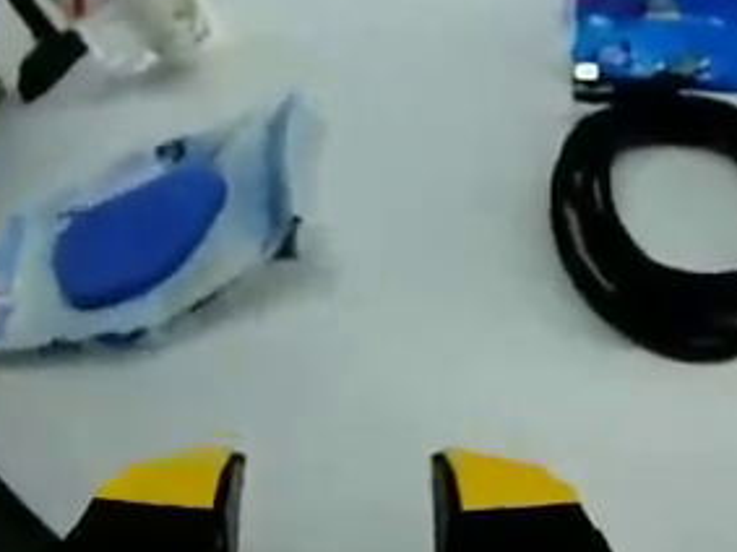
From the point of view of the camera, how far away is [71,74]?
45.8 cm

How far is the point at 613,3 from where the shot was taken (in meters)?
0.23

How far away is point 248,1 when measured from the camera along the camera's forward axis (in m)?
0.41

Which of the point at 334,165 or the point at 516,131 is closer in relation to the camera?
the point at 516,131

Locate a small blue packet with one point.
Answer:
[694,24]

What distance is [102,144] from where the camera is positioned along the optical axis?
34.6cm

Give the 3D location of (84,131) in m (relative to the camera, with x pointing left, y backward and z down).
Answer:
(0.217, -0.370, -0.106)

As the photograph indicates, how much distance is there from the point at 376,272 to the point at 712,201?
131 millimetres

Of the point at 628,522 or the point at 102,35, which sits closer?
the point at 628,522

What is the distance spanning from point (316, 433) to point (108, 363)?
0.11 m

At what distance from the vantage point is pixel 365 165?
245 millimetres

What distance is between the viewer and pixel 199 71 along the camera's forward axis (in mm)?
355

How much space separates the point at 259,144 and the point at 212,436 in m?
0.14

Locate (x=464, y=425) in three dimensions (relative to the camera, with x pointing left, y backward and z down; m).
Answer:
(-0.030, -0.165, 0.047)

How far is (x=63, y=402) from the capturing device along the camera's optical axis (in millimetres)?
222

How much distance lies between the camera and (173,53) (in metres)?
0.35

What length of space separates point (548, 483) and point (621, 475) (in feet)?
0.21

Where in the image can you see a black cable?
(688,220)

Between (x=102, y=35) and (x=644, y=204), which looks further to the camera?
(x=102, y=35)
